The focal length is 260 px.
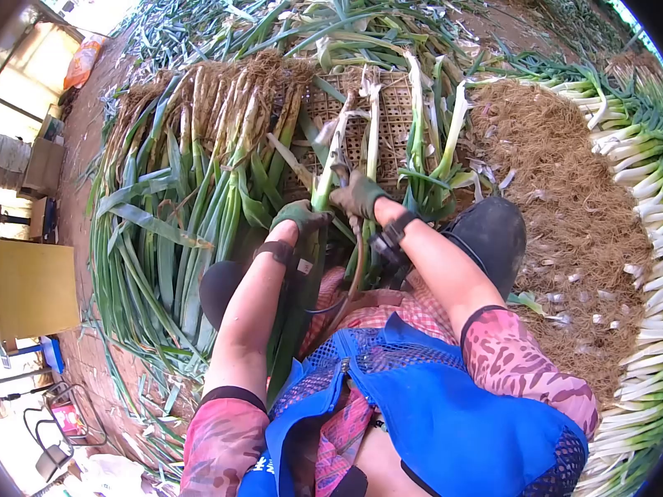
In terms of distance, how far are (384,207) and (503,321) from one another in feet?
0.853

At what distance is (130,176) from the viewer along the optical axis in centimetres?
52.7

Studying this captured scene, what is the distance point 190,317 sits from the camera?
0.574 m

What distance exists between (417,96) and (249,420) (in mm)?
824

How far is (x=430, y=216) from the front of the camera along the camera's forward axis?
697mm

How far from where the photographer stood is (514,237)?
0.364m

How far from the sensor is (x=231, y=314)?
0.316m

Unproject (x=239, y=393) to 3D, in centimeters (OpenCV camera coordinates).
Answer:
(-9.8, 15.5, 22.9)

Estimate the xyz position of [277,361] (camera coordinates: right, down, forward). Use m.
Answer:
(-0.094, 0.198, 0.411)

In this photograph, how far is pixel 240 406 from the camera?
0.207m

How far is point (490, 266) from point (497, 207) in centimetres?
10.7

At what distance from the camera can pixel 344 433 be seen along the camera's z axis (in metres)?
0.174

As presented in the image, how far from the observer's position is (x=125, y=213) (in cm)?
50.0

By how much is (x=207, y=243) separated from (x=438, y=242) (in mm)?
492

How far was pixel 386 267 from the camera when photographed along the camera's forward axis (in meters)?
0.732

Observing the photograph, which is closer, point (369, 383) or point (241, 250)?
point (369, 383)

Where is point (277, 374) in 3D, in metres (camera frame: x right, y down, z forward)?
(-0.094, 0.222, 0.402)

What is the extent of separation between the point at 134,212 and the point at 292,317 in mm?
493

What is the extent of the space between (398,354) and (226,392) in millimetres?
192
